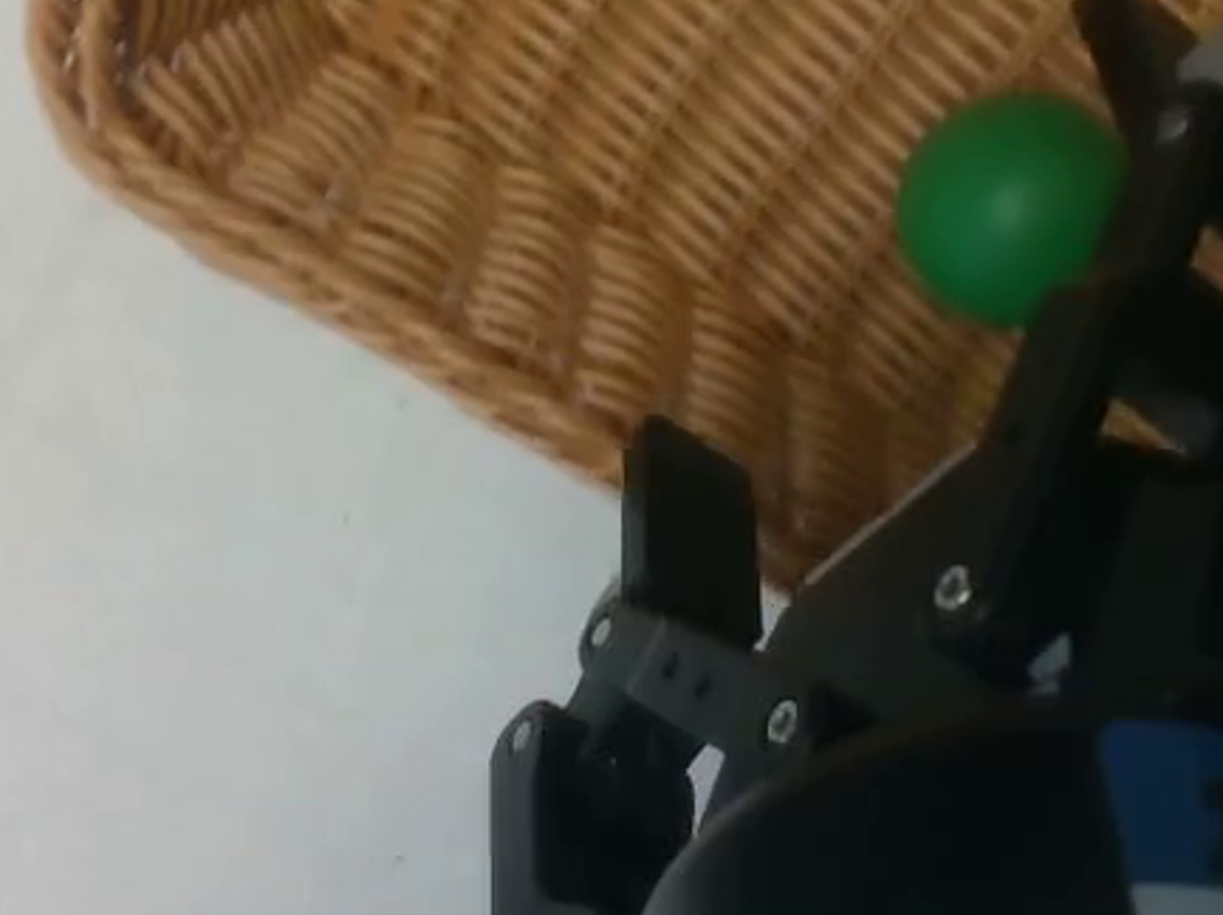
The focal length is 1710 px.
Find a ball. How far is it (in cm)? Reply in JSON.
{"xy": [1009, 201], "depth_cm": 30.8}
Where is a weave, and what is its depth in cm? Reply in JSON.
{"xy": [490, 52], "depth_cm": 34.3}
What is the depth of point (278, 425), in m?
0.399
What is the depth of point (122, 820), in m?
0.459
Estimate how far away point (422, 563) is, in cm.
41.4
